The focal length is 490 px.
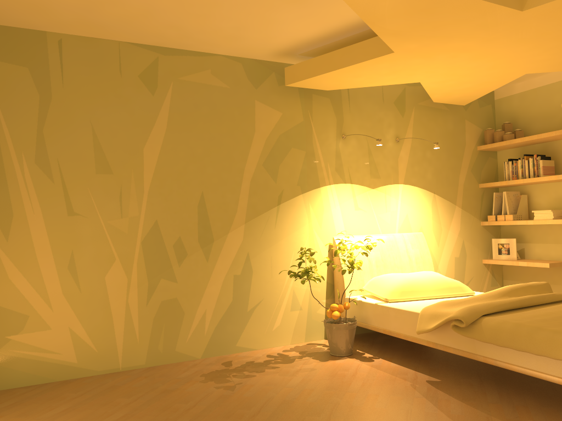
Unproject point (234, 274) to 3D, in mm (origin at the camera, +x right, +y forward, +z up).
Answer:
(-371, 3893, -516)

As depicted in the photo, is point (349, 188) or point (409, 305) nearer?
point (409, 305)

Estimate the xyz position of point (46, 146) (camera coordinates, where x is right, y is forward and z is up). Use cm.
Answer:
(-160, 333, 44)

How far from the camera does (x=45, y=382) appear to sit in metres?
3.26

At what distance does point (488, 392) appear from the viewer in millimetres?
2804

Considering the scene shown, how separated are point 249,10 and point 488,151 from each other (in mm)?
3292

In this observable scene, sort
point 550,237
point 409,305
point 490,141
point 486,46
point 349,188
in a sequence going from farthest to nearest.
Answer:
point 490,141, point 550,237, point 349,188, point 409,305, point 486,46

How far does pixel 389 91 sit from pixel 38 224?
3.26 meters

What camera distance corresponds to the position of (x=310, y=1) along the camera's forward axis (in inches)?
120

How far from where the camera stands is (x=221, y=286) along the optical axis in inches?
151

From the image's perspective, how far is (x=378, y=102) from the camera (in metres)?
4.61

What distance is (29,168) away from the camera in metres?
3.28

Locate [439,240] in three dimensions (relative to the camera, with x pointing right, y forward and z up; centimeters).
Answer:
(159, 488, -31)

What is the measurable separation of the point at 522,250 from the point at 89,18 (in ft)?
14.8

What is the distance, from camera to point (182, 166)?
3741 millimetres

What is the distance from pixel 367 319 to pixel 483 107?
285 cm

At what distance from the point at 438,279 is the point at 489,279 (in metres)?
1.55

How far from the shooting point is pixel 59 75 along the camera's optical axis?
3383 millimetres

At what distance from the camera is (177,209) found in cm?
371

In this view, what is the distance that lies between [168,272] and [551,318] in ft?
8.36

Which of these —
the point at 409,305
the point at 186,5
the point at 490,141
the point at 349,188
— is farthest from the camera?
the point at 490,141

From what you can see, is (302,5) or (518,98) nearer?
(302,5)

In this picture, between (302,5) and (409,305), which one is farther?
(409,305)
